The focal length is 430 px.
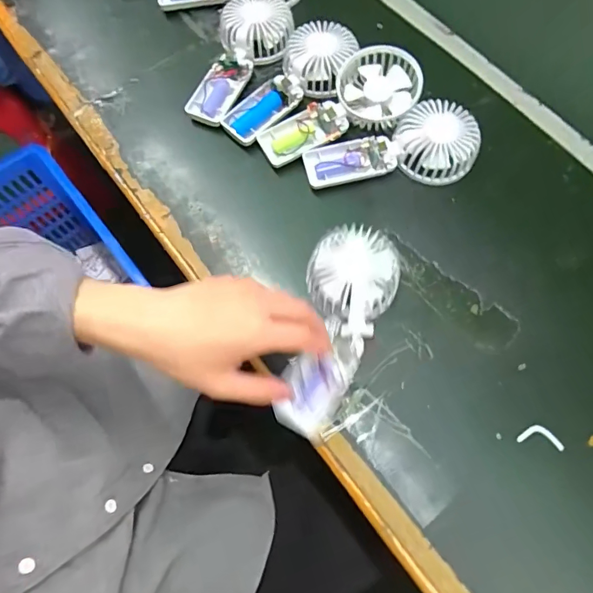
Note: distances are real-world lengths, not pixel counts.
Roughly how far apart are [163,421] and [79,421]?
94 mm

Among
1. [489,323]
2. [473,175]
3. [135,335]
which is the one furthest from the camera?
[473,175]

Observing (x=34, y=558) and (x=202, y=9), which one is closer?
(x=34, y=558)

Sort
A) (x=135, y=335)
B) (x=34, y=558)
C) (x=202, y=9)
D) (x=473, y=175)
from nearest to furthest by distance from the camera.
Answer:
1. (x=135, y=335)
2. (x=34, y=558)
3. (x=473, y=175)
4. (x=202, y=9)

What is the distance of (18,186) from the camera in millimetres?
882

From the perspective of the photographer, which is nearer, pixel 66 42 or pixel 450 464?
pixel 450 464

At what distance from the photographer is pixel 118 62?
53.0cm

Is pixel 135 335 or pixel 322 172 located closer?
pixel 135 335

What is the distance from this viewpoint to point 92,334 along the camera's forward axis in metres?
0.301

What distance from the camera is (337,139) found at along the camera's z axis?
0.465 metres

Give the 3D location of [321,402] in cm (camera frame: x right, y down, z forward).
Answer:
(2.2, 9.4, 38.0)

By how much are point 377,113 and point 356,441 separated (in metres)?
0.348

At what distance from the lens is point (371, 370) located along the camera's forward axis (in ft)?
1.294

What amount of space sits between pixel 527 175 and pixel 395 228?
0.476ft

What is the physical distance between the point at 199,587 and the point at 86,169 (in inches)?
44.76

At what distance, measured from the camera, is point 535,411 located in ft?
1.244

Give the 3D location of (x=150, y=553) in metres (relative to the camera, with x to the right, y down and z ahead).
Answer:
(-0.133, 0.235, 0.390)

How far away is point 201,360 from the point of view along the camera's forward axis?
306mm

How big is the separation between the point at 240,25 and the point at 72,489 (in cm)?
51.8

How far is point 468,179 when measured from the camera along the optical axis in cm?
45.4

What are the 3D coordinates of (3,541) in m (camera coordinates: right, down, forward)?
(-0.221, 0.185, 0.323)

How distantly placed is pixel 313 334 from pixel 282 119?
0.887 feet

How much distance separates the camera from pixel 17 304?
11.68 inches
